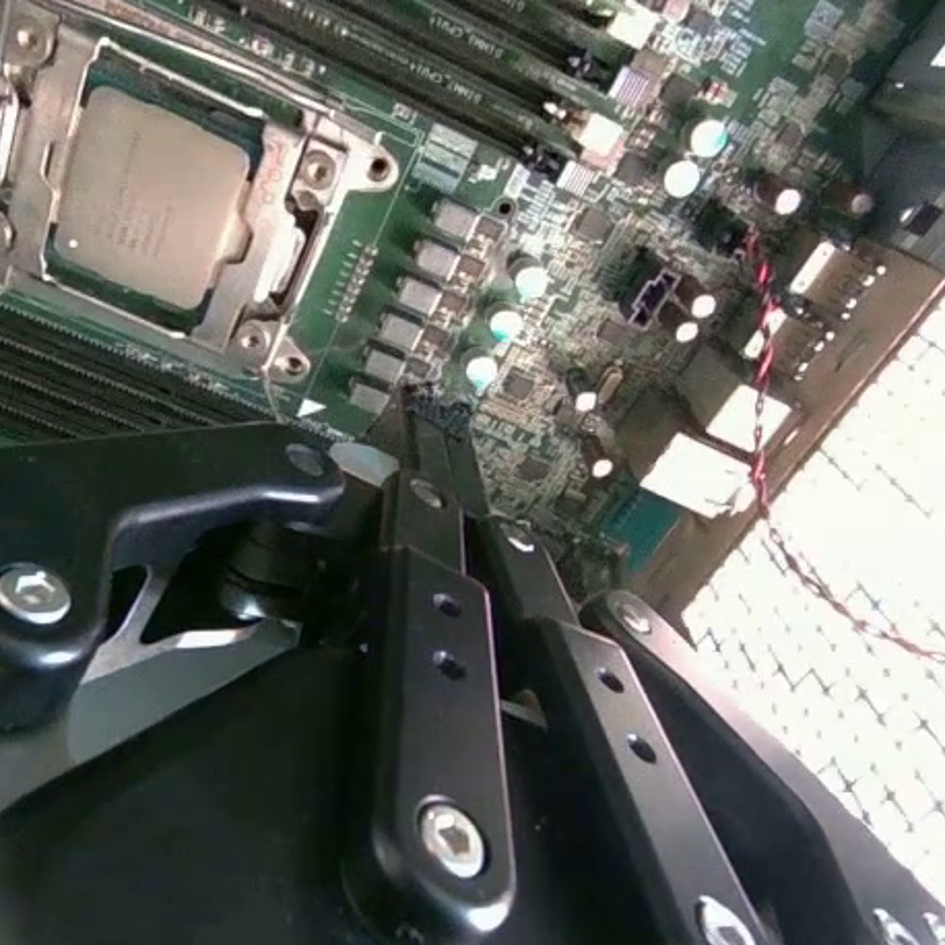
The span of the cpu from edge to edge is 4 cm.
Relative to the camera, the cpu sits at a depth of 19 cm.
